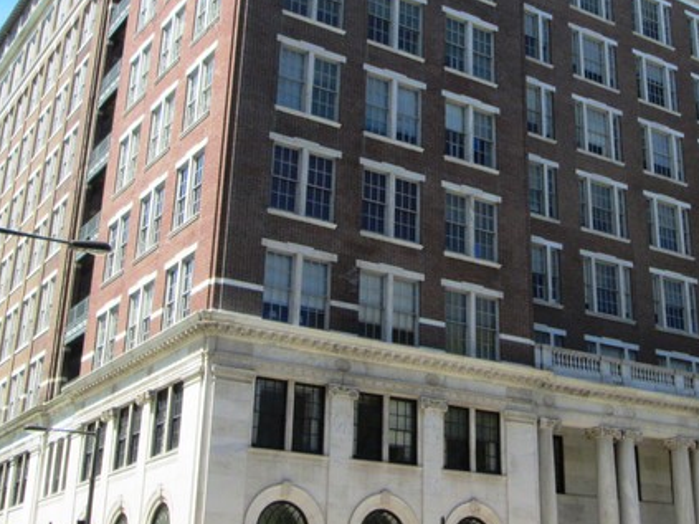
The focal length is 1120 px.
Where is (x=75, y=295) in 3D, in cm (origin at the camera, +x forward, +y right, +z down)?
(5632, -1330, 155)

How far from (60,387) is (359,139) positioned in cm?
2065

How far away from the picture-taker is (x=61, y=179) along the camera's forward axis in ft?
205

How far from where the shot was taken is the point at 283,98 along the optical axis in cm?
4220

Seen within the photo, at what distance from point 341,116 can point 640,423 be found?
61.0ft

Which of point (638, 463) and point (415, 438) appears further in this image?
point (638, 463)

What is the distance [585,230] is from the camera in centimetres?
5198

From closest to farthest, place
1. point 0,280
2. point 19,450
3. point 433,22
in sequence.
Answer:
1. point 433,22
2. point 19,450
3. point 0,280

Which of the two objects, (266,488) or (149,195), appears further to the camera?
(149,195)

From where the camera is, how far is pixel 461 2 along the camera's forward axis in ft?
159

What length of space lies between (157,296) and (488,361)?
12807 mm

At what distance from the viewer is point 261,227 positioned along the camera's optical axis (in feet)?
131

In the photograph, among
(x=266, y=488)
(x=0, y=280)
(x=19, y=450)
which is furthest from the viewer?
(x=0, y=280)

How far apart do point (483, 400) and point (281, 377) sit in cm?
853

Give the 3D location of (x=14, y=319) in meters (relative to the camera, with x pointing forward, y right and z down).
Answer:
(65.65, -18.85, 3.18)

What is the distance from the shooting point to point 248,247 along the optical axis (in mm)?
39505

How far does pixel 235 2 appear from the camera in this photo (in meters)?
42.7

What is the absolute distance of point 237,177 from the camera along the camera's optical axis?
39907 mm

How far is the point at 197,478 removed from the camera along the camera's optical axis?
36.8 meters

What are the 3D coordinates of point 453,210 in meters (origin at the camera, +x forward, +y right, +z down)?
(44.93, 4.18, -2.06)

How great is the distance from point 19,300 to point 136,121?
18.5 m

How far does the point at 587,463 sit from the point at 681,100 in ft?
69.6
